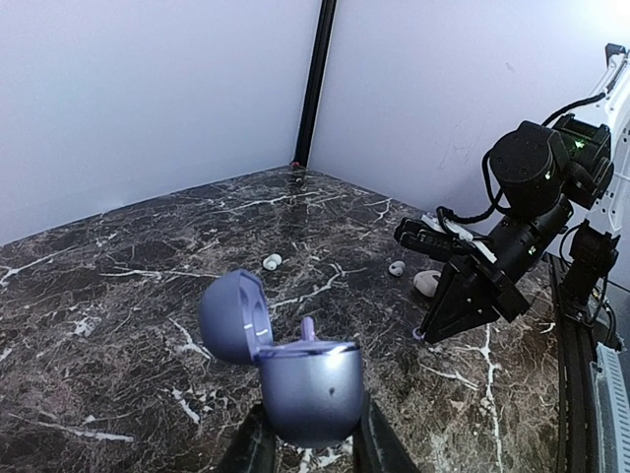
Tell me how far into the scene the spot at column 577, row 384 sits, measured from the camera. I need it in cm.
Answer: 30.2 cm.
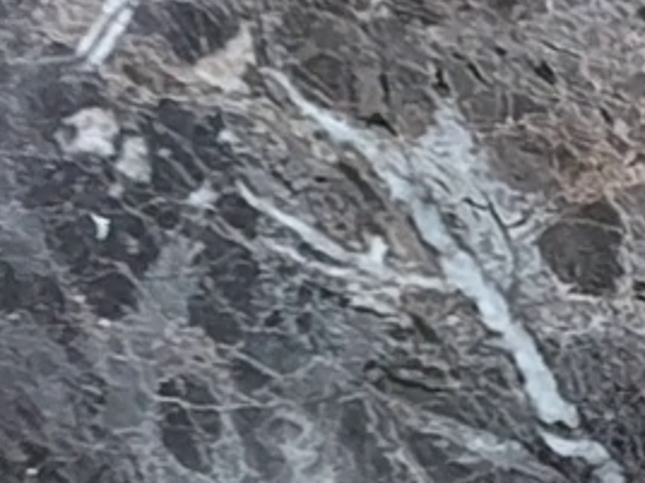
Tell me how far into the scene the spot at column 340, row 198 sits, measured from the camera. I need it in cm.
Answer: 16.1 cm.
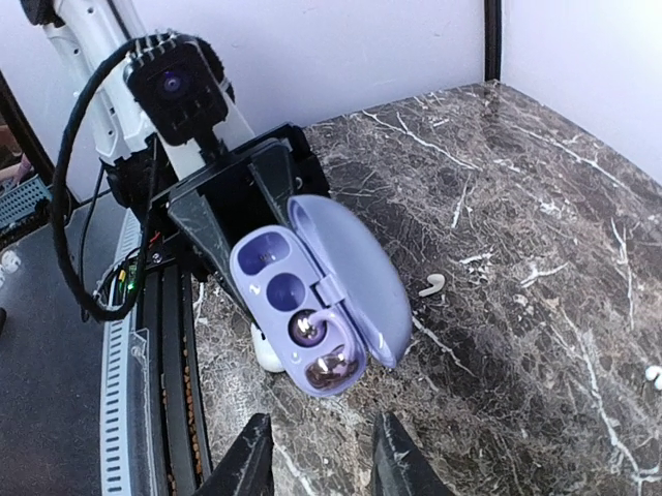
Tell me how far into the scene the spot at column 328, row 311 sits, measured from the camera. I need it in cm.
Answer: 11.2 cm.
